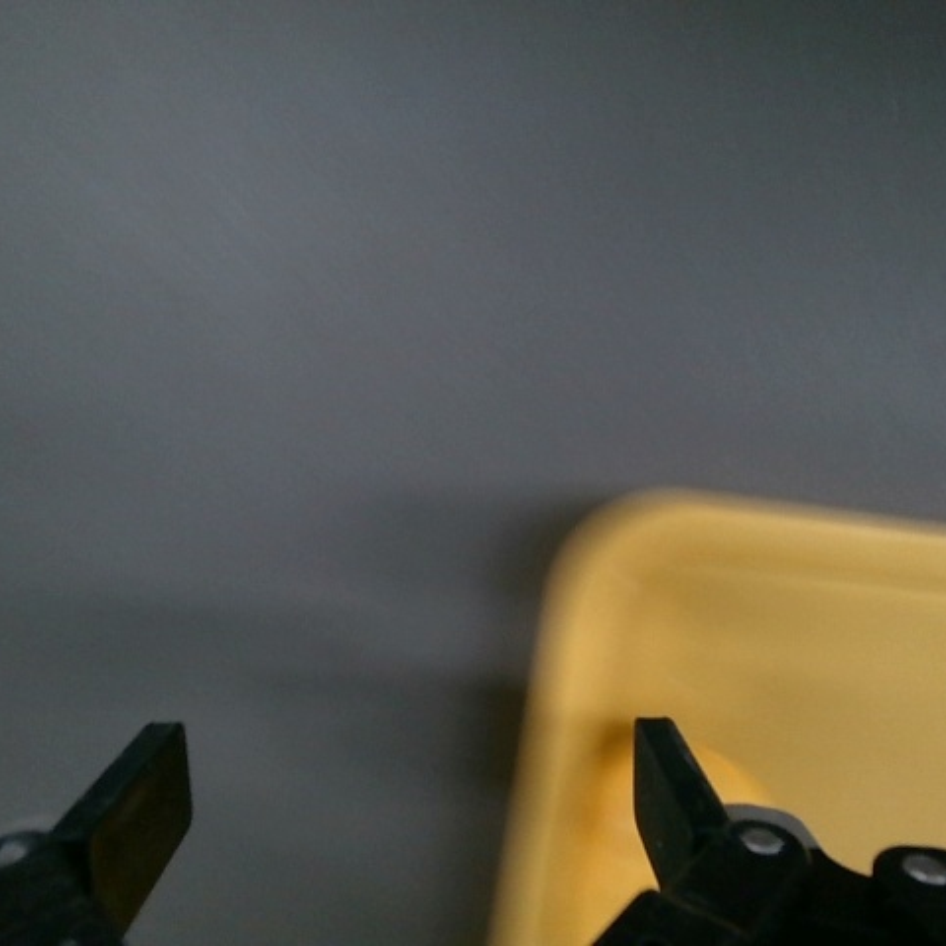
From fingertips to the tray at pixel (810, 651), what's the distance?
16.0 centimetres.

